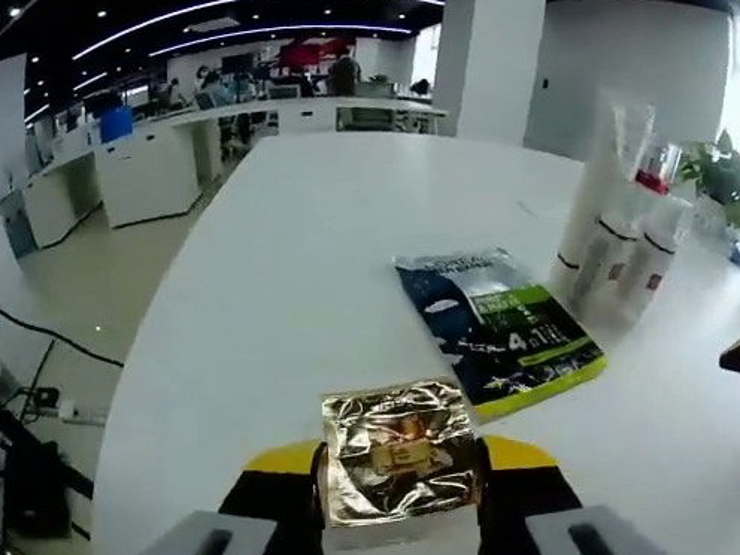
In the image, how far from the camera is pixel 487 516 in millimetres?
60

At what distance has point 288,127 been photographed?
6.231 feet

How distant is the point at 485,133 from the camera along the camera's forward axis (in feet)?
7.86

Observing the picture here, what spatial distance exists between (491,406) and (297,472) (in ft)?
0.38

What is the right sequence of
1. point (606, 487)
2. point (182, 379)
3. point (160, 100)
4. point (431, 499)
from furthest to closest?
1. point (160, 100)
2. point (182, 379)
3. point (606, 487)
4. point (431, 499)

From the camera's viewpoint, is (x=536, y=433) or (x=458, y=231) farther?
(x=458, y=231)

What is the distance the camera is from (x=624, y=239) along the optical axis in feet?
0.57

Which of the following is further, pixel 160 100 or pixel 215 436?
pixel 160 100

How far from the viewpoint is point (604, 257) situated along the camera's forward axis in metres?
0.19

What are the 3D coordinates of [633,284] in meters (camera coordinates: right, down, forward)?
(0.212, 0.001, 0.190)

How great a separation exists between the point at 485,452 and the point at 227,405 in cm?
13.3

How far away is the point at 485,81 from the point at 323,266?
104.26 inches

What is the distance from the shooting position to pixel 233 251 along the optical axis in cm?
27.9

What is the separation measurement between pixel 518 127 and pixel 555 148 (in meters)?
0.64

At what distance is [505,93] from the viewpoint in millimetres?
2181

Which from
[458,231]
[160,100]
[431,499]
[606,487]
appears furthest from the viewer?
[160,100]

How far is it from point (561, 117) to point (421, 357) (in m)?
3.43

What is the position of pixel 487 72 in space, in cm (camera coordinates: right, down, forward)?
(91.3, -171.6, 206.6)

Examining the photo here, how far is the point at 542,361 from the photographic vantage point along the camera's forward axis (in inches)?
6.92

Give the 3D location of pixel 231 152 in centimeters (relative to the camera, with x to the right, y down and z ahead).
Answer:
(-180.5, -162.5, 359.1)

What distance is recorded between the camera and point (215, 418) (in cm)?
14.1

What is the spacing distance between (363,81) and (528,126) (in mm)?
2062

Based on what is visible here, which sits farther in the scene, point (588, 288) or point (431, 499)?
point (588, 288)
